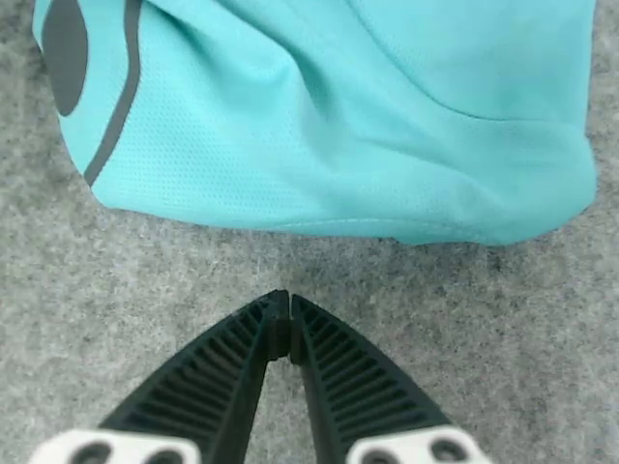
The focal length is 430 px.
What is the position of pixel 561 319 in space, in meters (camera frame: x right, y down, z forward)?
(0.077, 0.028, 0.139)

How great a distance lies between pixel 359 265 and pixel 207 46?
7.7 cm

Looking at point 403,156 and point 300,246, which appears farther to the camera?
point 300,246

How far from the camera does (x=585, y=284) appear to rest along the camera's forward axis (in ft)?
0.459

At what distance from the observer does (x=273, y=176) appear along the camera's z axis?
110 millimetres

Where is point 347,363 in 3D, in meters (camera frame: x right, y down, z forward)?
(0.007, 0.030, 0.099)

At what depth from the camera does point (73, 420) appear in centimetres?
13.5

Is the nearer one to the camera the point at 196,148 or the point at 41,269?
the point at 196,148

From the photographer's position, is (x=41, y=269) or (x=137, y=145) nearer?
(x=137, y=145)

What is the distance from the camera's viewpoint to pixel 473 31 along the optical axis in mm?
118

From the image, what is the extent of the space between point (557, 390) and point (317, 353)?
0.276 feet

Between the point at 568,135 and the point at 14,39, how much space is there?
18.0cm

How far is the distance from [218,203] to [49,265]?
0.220ft

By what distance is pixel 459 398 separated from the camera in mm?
136

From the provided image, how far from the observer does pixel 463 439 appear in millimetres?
75

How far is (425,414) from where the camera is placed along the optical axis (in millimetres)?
85

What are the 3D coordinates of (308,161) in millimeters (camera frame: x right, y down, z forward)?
(-3, -18, 109)

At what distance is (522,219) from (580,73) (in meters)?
0.047

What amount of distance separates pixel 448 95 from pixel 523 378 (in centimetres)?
9.0

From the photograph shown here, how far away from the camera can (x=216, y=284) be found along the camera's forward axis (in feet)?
0.457

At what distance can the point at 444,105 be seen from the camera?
12.1 centimetres
